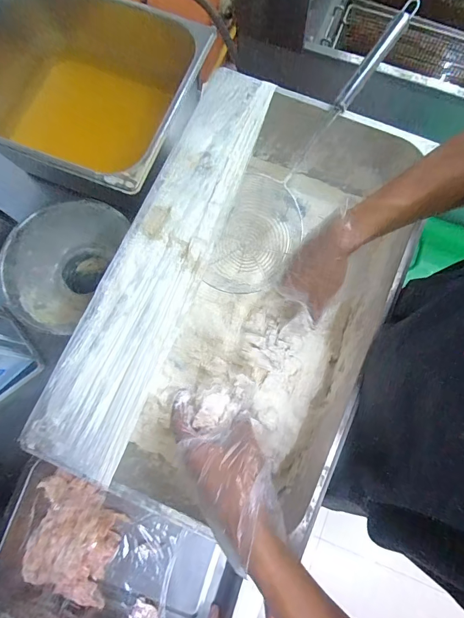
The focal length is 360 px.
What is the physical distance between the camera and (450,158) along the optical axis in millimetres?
335

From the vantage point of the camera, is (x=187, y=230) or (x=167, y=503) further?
(x=187, y=230)

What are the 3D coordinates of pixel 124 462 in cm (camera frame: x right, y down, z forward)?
(-12.9, 18.5, 43.7)

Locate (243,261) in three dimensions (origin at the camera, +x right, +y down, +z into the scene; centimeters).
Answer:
(2.0, -7.4, 56.9)

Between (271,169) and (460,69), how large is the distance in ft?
1.645

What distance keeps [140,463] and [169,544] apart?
0.121 metres

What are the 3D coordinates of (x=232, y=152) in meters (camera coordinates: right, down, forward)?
(0.002, -0.195, 0.457)

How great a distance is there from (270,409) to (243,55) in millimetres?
637

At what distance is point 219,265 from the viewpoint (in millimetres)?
570

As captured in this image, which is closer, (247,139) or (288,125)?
(247,139)

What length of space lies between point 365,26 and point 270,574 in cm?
92.8

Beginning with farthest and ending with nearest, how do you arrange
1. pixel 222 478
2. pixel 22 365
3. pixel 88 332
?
pixel 22 365, pixel 88 332, pixel 222 478

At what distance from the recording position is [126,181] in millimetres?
462

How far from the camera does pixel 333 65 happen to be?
63.9 centimetres

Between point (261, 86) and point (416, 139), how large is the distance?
0.211 metres

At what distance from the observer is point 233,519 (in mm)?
311

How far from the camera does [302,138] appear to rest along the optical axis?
0.528 m

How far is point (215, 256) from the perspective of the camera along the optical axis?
0.574 m

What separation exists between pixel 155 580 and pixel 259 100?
24.61 inches

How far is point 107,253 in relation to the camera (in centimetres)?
57.7

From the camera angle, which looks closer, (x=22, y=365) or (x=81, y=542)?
(x=81, y=542)

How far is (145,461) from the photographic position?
0.464 meters

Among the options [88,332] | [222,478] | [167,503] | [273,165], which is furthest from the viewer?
[273,165]
